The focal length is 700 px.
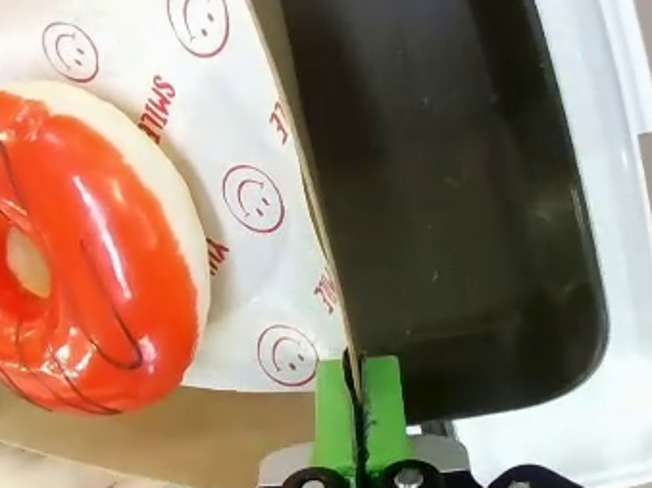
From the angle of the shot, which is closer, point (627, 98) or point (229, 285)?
point (229, 285)

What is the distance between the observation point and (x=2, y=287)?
0.178 metres

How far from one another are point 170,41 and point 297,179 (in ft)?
0.145

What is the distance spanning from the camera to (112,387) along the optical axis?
17.3 centimetres

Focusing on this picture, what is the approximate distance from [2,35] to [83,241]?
0.068 metres

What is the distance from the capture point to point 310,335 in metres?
0.185

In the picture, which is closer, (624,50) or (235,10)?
(235,10)

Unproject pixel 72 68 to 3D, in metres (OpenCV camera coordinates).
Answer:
(-0.065, -0.045, 0.167)

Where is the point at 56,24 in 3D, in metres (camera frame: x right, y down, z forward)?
(-0.068, -0.055, 0.162)

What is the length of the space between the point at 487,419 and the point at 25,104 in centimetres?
44.2

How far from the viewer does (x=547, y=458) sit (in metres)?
0.512

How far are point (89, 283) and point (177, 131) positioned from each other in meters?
0.043

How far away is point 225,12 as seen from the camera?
14.8cm

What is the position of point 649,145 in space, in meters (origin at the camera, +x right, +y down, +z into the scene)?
(0.207, -0.060, 0.410)

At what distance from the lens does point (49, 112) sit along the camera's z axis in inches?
5.84

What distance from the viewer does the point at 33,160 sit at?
14.7 cm

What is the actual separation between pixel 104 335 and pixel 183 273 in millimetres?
25

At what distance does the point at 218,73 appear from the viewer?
0.156 meters

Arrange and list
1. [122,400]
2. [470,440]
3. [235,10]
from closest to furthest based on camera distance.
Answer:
1. [235,10]
2. [122,400]
3. [470,440]

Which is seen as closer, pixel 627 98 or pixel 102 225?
pixel 102 225

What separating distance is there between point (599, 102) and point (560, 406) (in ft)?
0.749

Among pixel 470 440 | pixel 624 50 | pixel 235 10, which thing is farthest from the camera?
pixel 470 440

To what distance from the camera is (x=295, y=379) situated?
19.4 cm
